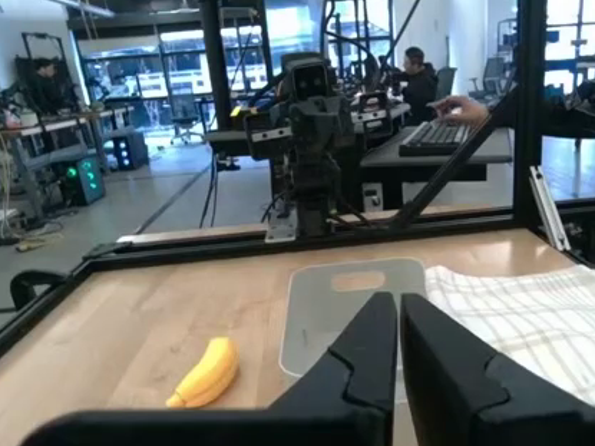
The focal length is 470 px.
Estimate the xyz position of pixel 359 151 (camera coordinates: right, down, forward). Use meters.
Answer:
(0.147, -0.167, 1.085)

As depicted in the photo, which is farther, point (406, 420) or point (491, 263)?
point (491, 263)

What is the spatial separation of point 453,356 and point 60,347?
581 mm

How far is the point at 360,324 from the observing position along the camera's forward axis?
8.6cm

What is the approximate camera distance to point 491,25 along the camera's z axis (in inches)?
152.16

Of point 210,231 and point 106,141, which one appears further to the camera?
point 106,141

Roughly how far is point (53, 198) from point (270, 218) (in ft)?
14.275

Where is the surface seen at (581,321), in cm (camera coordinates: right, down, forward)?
(28.3, 9.9, 42.7)

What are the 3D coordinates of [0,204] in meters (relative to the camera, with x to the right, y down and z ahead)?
(-2.468, -0.150, 4.230)

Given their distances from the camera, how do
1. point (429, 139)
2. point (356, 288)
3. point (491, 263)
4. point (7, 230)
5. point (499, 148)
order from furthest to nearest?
1. point (7, 230)
2. point (429, 139)
3. point (499, 148)
4. point (491, 263)
5. point (356, 288)

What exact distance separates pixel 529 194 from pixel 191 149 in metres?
5.016

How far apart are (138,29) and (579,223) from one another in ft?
16.483

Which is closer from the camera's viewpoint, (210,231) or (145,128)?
(210,231)

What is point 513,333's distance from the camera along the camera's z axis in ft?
1.387

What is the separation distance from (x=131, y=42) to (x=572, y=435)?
549.3cm

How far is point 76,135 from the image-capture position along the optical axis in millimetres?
4893

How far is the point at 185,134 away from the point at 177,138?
0.137 m

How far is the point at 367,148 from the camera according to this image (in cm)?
125.2

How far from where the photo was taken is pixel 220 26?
1230 millimetres

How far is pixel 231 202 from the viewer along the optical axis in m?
3.815

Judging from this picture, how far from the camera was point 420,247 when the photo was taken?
0.713 m

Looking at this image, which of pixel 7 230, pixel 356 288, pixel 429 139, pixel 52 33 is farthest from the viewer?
pixel 52 33

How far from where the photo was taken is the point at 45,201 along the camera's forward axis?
4558 millimetres
